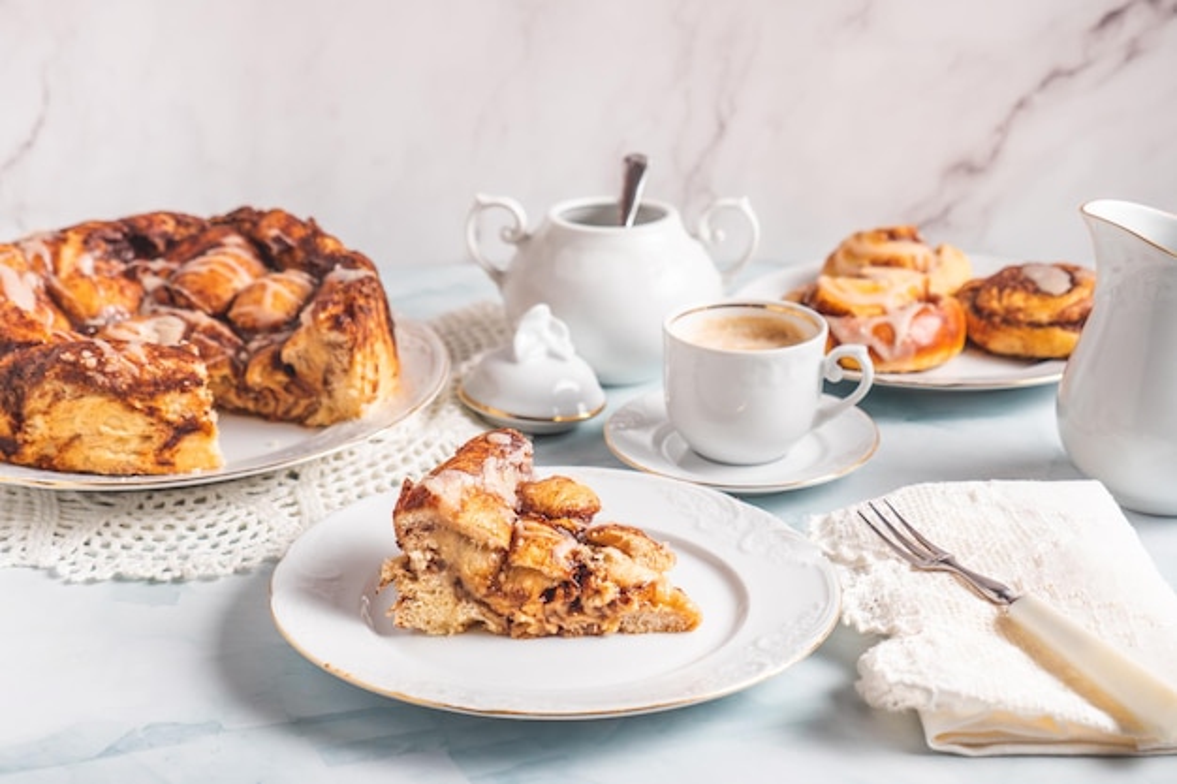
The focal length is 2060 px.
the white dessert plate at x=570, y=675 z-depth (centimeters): 73.0
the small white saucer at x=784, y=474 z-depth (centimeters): 87.9
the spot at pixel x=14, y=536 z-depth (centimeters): 84.7
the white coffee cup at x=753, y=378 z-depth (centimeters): 87.5
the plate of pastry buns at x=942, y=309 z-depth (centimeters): 98.2
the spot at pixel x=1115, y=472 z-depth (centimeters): 85.2
